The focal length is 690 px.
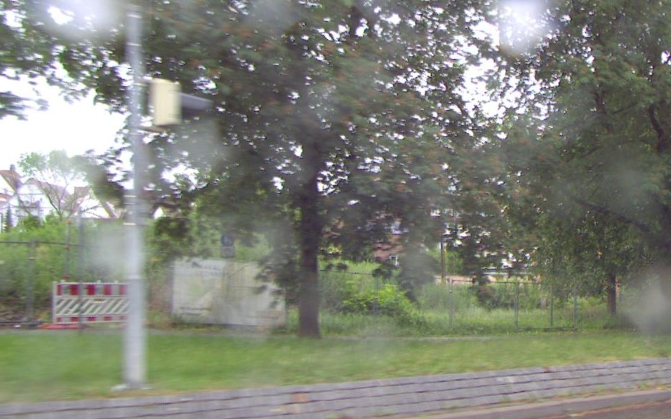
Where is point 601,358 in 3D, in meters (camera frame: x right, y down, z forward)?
(3.50, 1.87, 8.69)

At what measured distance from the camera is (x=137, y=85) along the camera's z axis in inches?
260

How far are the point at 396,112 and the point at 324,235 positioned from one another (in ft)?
8.14

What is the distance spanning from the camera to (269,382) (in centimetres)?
673

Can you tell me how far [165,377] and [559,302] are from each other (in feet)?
135

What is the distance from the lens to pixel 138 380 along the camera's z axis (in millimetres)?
6392

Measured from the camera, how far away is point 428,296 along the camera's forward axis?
3732 cm

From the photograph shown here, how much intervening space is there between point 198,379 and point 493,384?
317cm

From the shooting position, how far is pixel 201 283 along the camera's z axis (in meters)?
19.5

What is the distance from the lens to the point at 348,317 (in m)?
22.2

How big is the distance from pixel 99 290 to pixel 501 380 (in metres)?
12.5

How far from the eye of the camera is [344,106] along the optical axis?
9.09m

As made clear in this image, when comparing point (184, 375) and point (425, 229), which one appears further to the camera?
point (425, 229)

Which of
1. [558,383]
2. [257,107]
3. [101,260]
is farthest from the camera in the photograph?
[101,260]

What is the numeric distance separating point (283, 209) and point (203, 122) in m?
3.30

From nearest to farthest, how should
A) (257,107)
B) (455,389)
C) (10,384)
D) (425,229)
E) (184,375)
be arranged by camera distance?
(10,384)
(184,375)
(455,389)
(257,107)
(425,229)

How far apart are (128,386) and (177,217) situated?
595 centimetres

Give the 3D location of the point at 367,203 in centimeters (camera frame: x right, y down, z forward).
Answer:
(50, -9, 1058)

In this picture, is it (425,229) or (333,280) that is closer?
(425,229)

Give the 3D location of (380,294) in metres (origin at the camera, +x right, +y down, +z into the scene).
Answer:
(1.64, 2.97, 24.85)

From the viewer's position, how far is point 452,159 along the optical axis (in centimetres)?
1131

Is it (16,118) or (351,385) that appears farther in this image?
(16,118)

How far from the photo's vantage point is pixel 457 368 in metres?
7.74
